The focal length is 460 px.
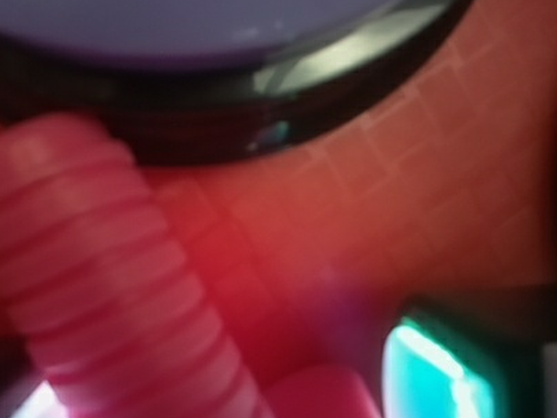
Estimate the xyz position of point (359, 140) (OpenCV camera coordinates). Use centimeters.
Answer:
(1.1, -1.0, 6.5)

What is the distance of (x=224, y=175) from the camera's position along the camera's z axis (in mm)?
62

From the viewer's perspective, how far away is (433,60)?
0.065 meters

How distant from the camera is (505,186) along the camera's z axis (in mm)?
70

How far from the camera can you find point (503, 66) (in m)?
0.068

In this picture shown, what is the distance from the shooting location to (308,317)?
0.066m

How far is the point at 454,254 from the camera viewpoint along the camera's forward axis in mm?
69

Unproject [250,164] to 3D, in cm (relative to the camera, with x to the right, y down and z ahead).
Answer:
(-0.4, -0.6, 6.2)

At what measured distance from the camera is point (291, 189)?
64mm

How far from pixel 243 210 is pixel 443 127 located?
0.031 m

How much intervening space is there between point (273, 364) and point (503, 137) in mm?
47

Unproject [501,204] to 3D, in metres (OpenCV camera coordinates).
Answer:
(0.033, -0.001, 0.070)

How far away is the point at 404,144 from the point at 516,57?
2.2 cm

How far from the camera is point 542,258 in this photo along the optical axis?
0.235 ft

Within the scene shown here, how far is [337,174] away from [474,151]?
0.83 inches

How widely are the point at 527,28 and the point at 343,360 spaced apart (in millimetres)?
56

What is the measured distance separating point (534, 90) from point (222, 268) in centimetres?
5.3

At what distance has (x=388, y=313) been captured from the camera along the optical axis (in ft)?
0.224
